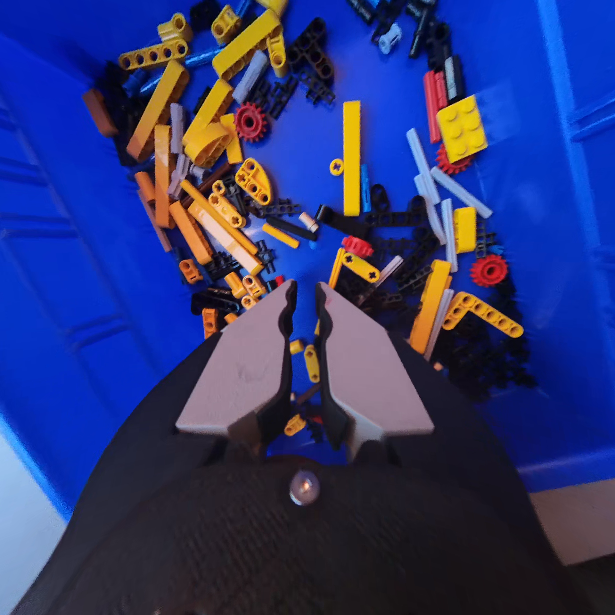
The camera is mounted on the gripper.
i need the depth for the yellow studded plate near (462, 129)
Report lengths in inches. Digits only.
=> 4.8
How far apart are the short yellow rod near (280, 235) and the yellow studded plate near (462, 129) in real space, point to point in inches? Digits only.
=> 4.0
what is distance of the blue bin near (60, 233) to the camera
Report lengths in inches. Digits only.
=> 4.3
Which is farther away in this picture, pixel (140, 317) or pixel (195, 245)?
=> pixel (195, 245)
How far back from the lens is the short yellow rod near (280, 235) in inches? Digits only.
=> 5.9
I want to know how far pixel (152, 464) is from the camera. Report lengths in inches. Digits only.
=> 2.2
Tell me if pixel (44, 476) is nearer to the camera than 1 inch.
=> no
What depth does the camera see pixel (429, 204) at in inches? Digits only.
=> 5.4
